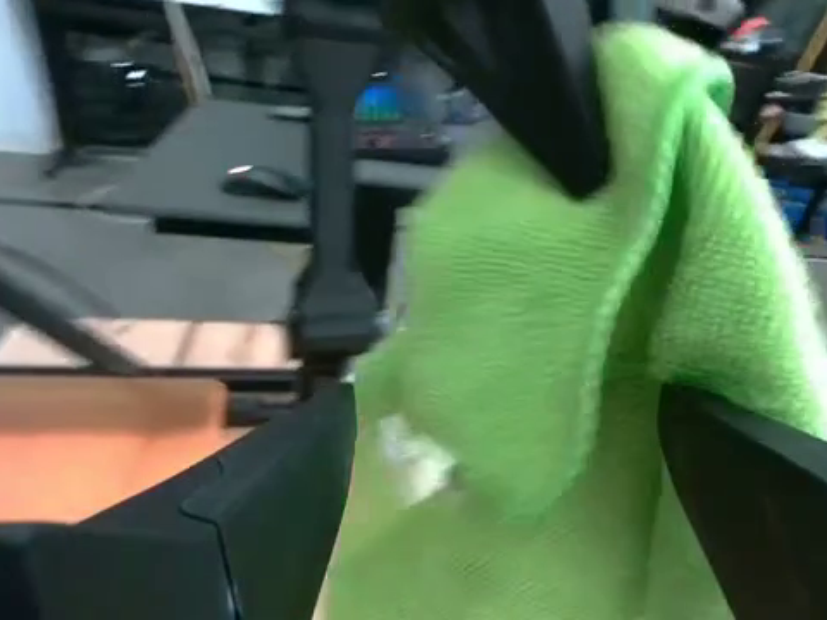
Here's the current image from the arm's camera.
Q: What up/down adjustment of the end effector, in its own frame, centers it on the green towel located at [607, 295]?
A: The gripper's vertical error to the green towel located at [607, 295], expressed in its own frame, is 2.2 cm up.
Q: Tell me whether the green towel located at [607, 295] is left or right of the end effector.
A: Relative to the end effector, the green towel located at [607, 295] falls on the right.
